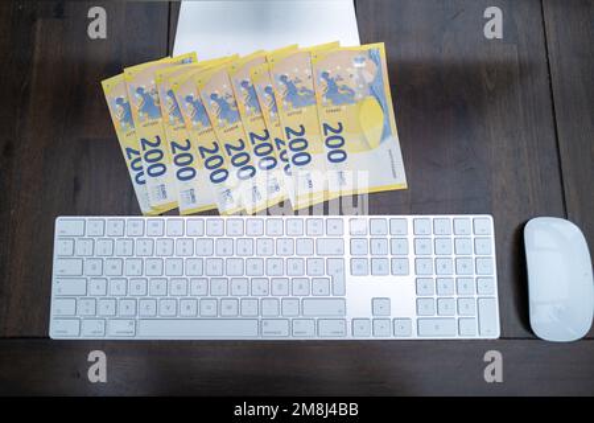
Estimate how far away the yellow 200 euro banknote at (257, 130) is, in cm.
71.0
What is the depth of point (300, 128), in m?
0.71
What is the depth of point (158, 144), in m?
0.71
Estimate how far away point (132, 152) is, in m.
0.71
